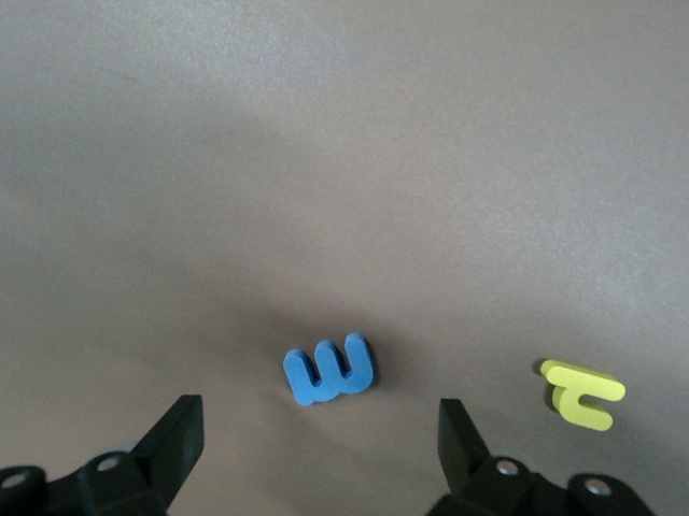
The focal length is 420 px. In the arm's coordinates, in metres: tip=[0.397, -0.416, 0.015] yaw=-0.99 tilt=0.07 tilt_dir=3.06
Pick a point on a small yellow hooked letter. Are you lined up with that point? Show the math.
Small yellow hooked letter: at (575, 382)
Going straight down, the gripper lands at: (326, 398)
Error right in the picture: about 0.105 m
Error up in the picture: about 0.007 m
Picture right, in the arm's axes = (cos(yaw), sin(yaw)) = (cos(-0.99), sin(-0.99)) = (0.549, -0.836)
Picture up, in the arm's axes = (-sin(yaw), cos(yaw)) = (0.836, 0.549)
Move = error right * picture right + error up * picture up = 0.105 * (0.549, -0.836) + 0.007 * (0.836, 0.549) = (0.063, -0.084) m
Target = tip + move = (0.397, -0.416) + (0.063, -0.084) = (0.460, -0.500) m
Distance to move = sqrt(0.063^2 + (-0.084)^2) = 0.105 m
Lined up (within 0.02 m)? 0.105 >= 0.02, so no
